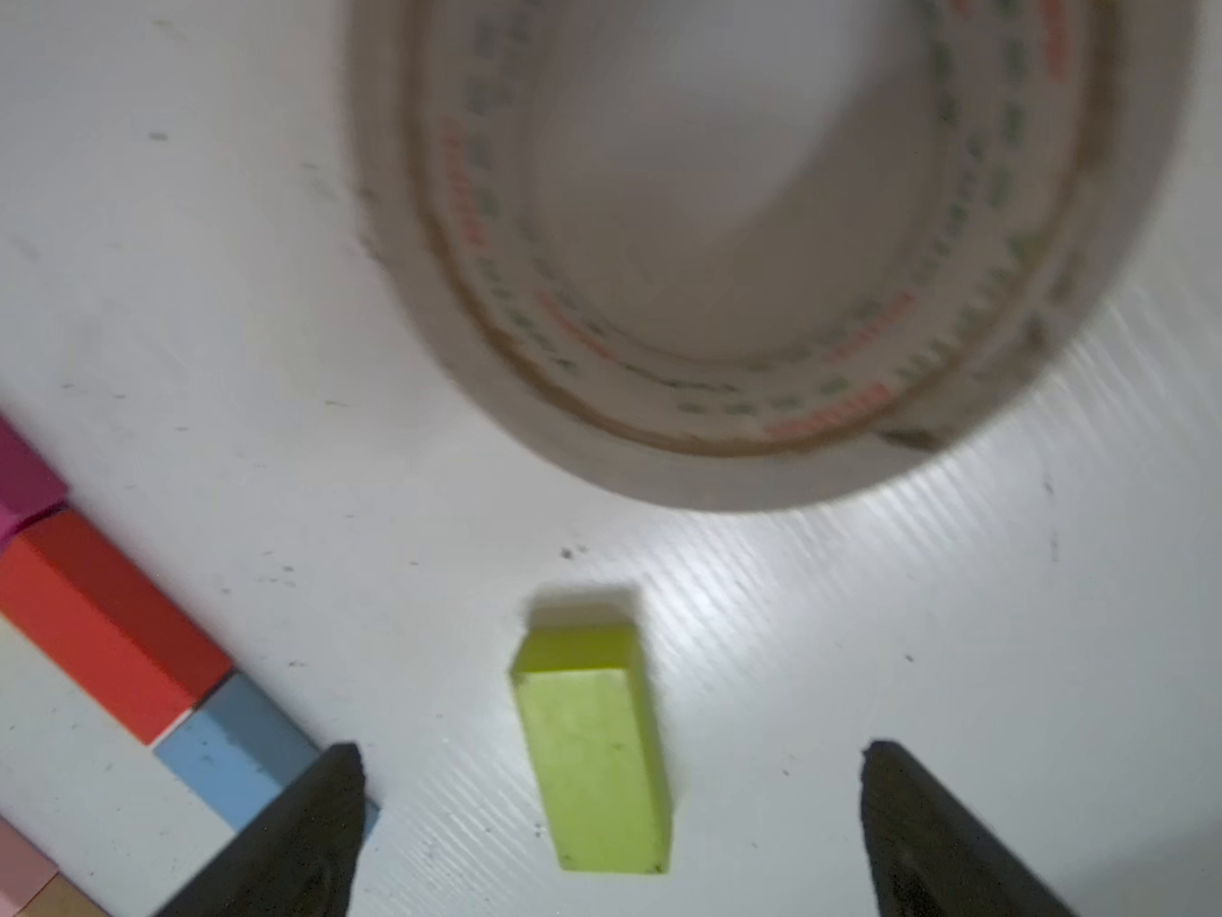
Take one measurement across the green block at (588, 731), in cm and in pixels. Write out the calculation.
Actual size ~ 6.2 cm
Opposite edges: (569, 629), (616, 871)
Size in pixels = sqrt((616 - 569)**2 + (871 - 629)**2) = 247 px
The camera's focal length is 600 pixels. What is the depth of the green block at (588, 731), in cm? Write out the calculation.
Distance from the camera = focal length * actual size / size in pixels = 600 * 6.2 / 247 = 15.1 cm
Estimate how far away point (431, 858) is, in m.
0.189
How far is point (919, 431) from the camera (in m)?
0.082
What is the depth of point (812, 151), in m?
0.106
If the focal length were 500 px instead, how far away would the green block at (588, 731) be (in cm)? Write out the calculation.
Distance from the camera = focal length * actual size / size in pixels = 500 * 6.2 / 247 = 12.6 cm
